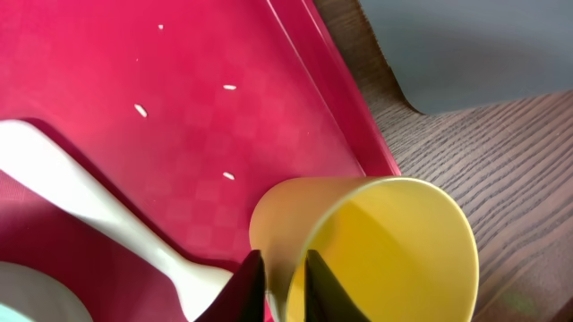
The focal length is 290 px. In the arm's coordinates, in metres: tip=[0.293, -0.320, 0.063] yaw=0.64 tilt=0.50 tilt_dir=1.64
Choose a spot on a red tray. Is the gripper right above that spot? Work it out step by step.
Red tray: at (100, 56)
Where the gripper would land: (284, 264)
Offset right in the picture ≈ -0.071 m
Offset up in the picture ≈ 0.080 m
Picture right, in the arm's axes = (cos(yaw), sin(yaw)) = (cos(0.64), sin(0.64)) = (0.802, 0.597)
Picture up, in the arm's axes = (-sin(yaw), cos(yaw)) = (-0.597, 0.802)
Move = offset right × picture right + offset up × picture up = -0.071 × (0.802, 0.597) + 0.080 × (-0.597, 0.802) = (-0.105, 0.022) m
Goal = tip + move = (0.293, -0.320) + (-0.105, 0.022) = (0.188, -0.298) m
Distance to move = √((-0.105)² + 0.022²) = 0.107 m
Lined up (within 0.02 m)? 0.107 ≥ 0.02, so no
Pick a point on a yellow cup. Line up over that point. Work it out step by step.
Yellow cup: at (385, 226)
Where the gripper would land: (284, 264)
Offset right in the picture ≈ 0.056 m
Offset up in the picture ≈ 0.002 m
Picture right, in the arm's axes = (cos(yaw), sin(yaw)) = (cos(0.64), sin(0.64)) = (0.802, 0.597)
Picture up, in the arm's axes = (-sin(yaw), cos(yaw)) = (-0.597, 0.802)
Move = offset right × picture right + offset up × picture up = 0.056 × (0.802, 0.597) + 0.002 × (-0.597, 0.802) = (0.044, 0.035) m
Goal = tip + move = (0.293, -0.320) + (0.044, 0.035) = (0.337, -0.285) m
Distance to move = √(0.044² + 0.035²) = 0.056 m
Lined up before the move (within 0.02 m)? 0.056 ≥ 0.02, so no
